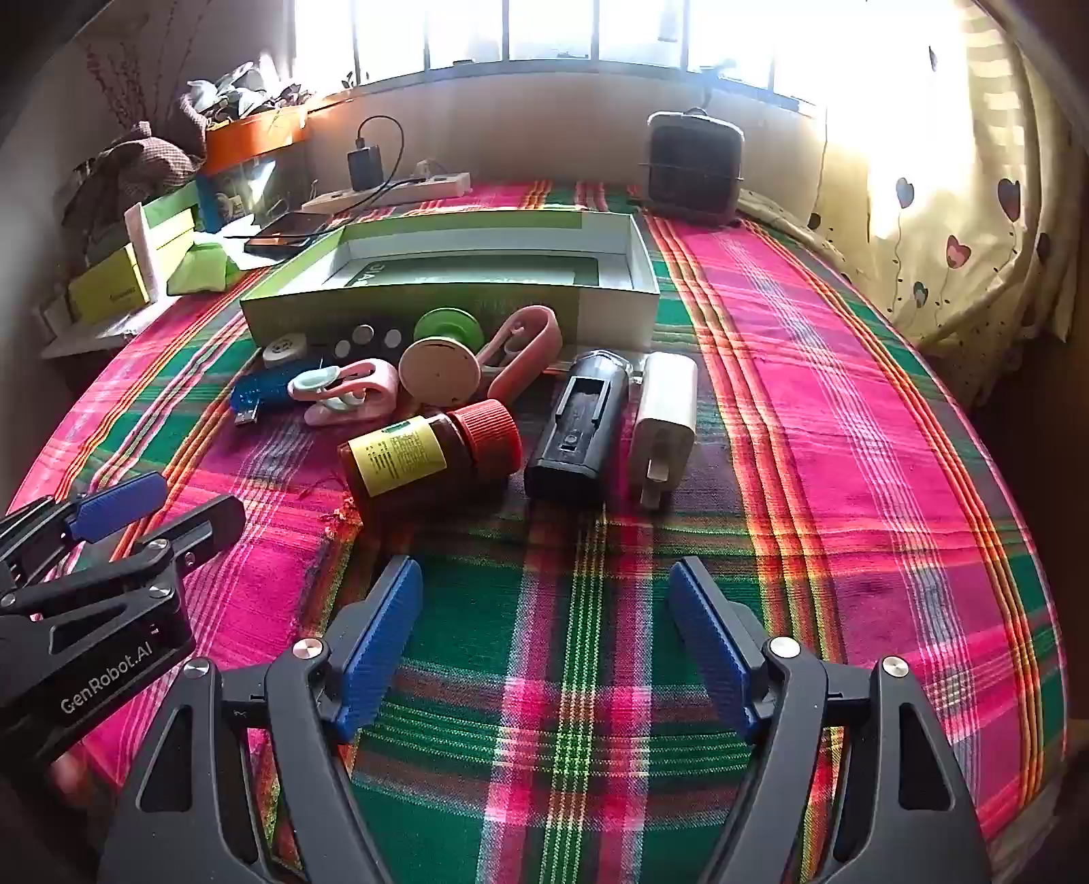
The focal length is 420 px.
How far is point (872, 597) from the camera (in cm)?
11.0
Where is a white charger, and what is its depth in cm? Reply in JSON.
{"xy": [663, 437], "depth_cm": 12.8}
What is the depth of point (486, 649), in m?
0.11
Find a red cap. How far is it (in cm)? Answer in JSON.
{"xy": [489, 428], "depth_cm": 13.2}
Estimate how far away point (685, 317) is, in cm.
23.5
